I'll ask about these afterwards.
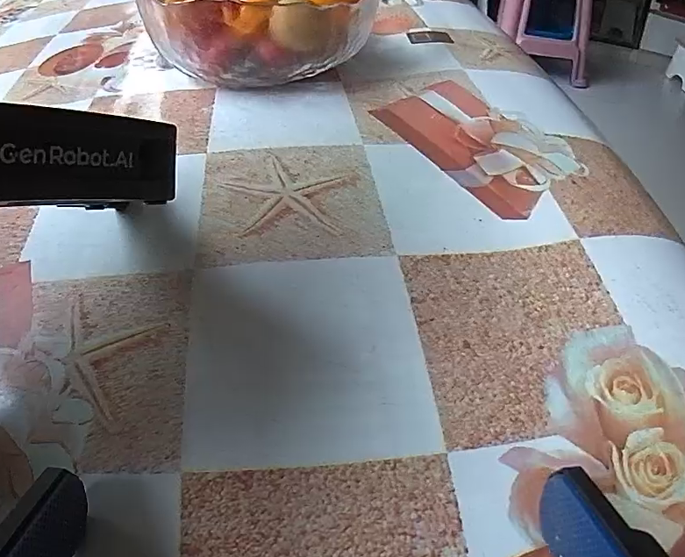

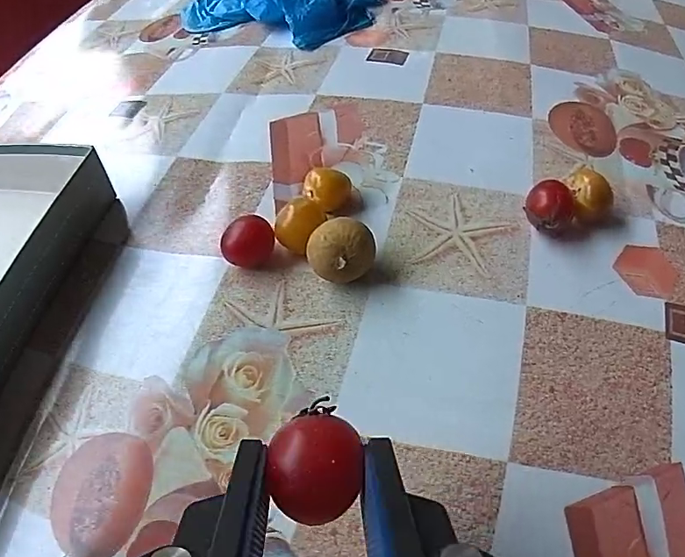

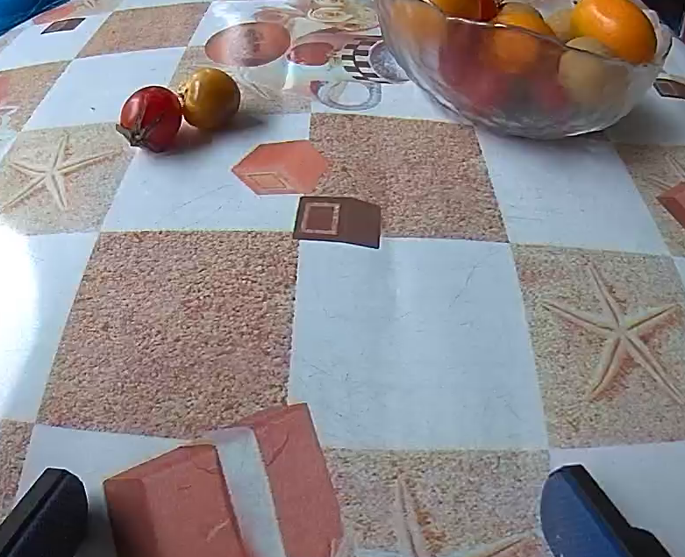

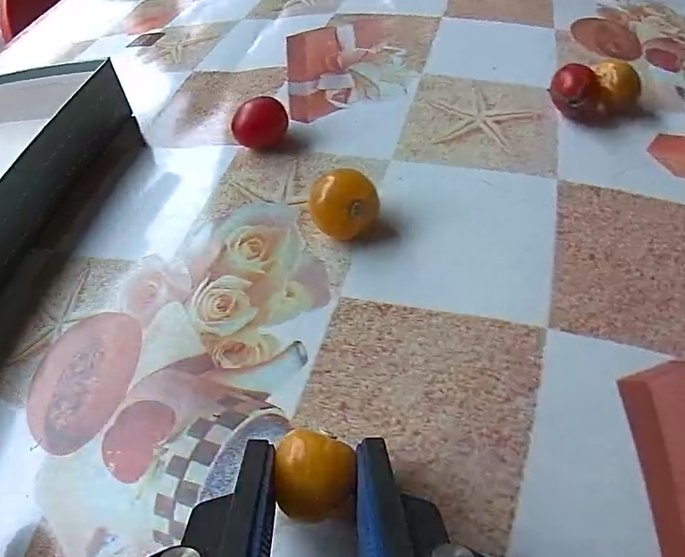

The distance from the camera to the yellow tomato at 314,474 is 109 millimeters.
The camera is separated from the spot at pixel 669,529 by 107 millimeters.
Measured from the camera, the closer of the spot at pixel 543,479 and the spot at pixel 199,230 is the spot at pixel 543,479.
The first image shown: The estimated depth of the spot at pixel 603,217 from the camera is 180 millimeters.
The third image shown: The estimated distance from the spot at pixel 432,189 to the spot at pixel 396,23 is 66 millimeters.
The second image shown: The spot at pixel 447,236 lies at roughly 235 millimeters from the camera.
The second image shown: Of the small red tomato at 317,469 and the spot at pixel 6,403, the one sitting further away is the spot at pixel 6,403.
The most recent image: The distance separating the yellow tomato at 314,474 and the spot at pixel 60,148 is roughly 188 millimeters.
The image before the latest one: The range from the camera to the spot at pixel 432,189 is 177 millimeters.
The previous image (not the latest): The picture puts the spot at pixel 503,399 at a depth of 127 millimeters.
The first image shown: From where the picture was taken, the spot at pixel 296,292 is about 155 millimeters away.
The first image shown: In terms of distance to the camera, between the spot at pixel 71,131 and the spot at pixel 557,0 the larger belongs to the spot at pixel 557,0.
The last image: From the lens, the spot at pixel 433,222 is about 181 millimeters away.
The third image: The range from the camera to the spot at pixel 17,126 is 203 millimeters.
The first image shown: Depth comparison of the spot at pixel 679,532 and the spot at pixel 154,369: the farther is the spot at pixel 154,369.
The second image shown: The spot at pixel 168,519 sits 167 millimeters from the camera.
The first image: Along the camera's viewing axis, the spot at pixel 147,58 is 284 millimeters out.
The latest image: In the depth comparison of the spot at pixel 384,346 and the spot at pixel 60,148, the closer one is the spot at pixel 384,346.
